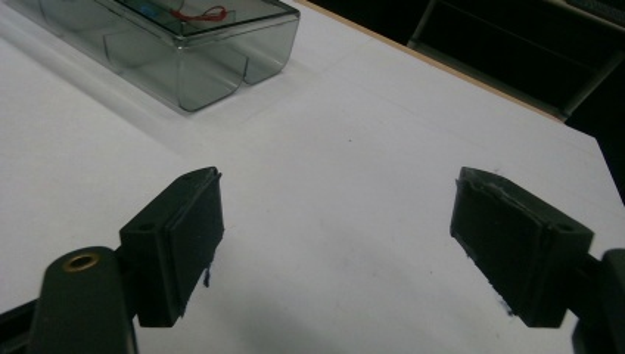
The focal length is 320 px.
1. distance from camera to pixel [618, 148], in inches? Tell me briefly.
Measured from the camera, pixel [618, 148] is 53.0 inches away.
2. Given 5.1 inches, is pixel [386, 148] nearer the camera than that?
nope
3. More than 3 inches between the camera and pixel [413, 216]?
yep
4. is pixel [21, 77] closer than 4.6 inches to the camera
nope
